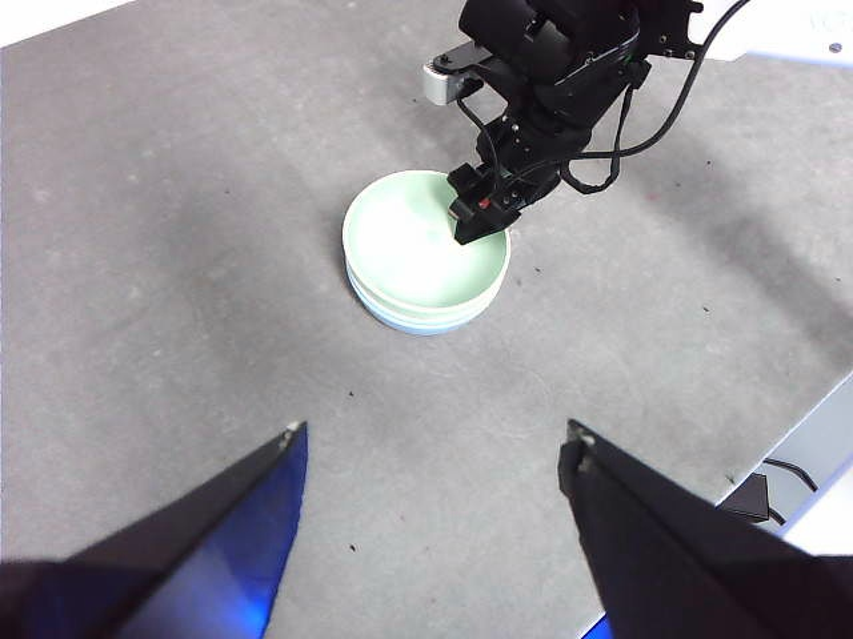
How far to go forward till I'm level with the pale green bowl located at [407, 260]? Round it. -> 41 cm
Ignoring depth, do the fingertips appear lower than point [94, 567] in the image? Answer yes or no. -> no
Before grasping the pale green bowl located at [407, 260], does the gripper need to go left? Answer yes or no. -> yes
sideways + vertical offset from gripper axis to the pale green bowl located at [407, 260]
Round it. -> left by 3 cm, down by 7 cm
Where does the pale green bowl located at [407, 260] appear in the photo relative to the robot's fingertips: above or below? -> above
